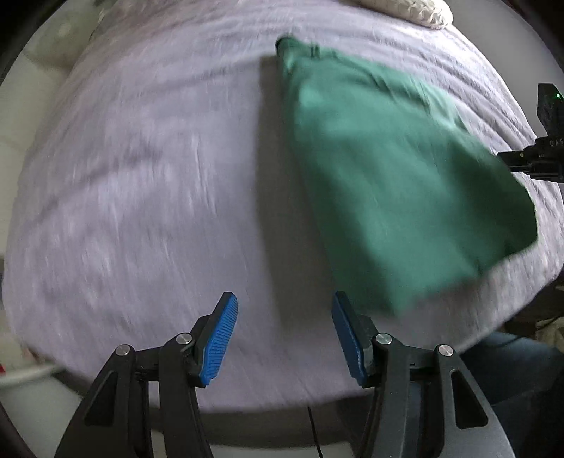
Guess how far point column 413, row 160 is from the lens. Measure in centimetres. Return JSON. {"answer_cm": 16.7}
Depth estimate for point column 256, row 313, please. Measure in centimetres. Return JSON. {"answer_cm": 19.1}
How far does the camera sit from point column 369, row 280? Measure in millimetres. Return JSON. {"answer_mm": 144}
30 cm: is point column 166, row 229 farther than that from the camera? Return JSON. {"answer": false}
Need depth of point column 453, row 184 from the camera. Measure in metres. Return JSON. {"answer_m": 0.164}
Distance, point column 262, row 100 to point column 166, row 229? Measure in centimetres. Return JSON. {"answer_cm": 19.8}
